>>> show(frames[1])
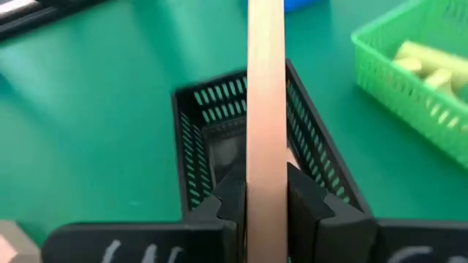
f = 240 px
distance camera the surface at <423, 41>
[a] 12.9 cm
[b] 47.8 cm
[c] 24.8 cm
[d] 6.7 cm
c
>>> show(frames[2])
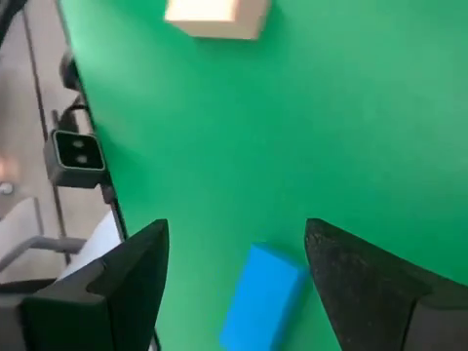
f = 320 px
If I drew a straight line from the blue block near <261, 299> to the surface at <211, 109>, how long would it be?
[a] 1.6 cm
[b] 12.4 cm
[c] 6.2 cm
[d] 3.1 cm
b
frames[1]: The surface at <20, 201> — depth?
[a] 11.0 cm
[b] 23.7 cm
b
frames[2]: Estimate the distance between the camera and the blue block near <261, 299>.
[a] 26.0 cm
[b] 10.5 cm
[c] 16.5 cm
c
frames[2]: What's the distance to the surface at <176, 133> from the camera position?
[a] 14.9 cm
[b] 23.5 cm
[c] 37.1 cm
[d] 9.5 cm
b
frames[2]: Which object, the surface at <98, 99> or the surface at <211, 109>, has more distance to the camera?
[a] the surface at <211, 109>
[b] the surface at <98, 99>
b
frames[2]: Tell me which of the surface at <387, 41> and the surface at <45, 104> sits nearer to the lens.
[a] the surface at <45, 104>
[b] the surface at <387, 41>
b
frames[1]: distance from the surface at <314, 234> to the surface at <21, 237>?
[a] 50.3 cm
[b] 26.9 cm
b
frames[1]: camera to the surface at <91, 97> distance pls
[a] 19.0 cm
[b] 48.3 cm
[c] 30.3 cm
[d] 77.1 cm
c
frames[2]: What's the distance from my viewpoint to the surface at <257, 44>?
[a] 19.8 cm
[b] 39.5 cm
a
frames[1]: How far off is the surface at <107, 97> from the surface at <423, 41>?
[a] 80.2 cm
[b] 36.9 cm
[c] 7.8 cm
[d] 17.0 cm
b
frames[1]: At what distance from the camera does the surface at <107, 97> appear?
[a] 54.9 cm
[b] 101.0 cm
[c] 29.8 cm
c
